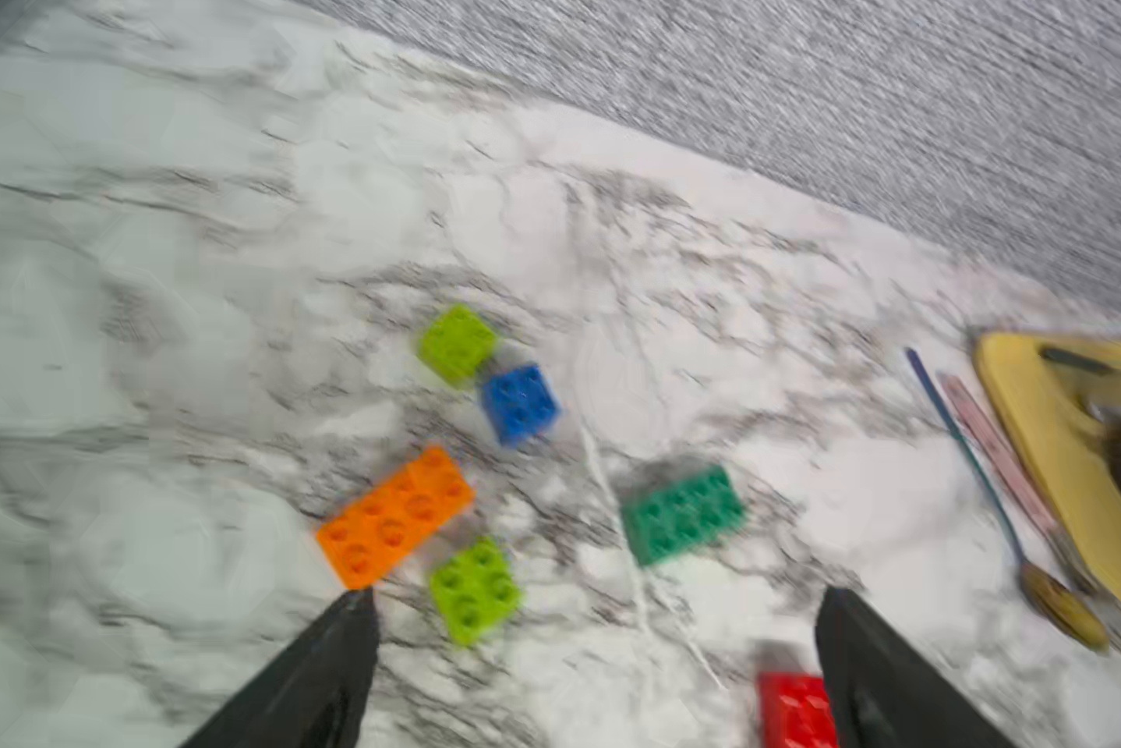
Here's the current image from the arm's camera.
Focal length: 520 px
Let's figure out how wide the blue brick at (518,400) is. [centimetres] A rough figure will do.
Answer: 3
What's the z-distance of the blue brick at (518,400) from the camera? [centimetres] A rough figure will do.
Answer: 28
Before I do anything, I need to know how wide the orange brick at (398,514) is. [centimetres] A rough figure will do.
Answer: 3
